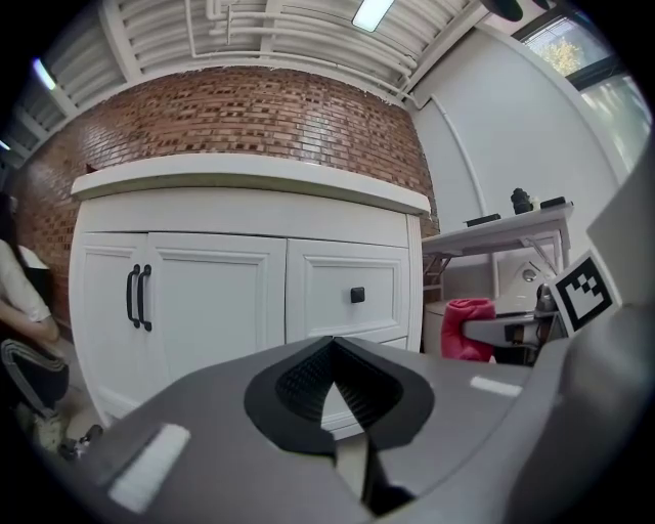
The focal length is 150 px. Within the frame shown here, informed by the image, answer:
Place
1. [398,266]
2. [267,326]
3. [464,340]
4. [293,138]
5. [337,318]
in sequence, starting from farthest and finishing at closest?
[293,138], [398,266], [337,318], [267,326], [464,340]

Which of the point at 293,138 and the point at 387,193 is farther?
the point at 293,138

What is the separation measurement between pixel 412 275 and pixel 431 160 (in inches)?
55.78

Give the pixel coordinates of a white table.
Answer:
(503, 230)

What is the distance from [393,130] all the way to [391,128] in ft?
0.087

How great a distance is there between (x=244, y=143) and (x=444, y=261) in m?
1.417

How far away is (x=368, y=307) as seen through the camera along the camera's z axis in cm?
32.2

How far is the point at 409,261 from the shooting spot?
362 mm

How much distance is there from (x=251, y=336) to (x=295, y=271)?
14.3cm

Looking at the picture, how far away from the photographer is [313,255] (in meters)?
0.292

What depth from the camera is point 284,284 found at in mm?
271

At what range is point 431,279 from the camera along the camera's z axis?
0.893m

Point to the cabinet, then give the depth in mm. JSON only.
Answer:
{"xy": [245, 298], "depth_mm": 249}

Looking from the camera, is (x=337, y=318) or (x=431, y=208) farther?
(x=431, y=208)

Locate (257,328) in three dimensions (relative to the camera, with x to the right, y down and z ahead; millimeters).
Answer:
(-127, 120, 250)

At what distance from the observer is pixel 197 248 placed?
0.229 metres

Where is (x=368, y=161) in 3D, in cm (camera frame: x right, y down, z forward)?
(28.0, -69.1, 94.2)

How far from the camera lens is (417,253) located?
0.373m

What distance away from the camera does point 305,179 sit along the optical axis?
261 millimetres
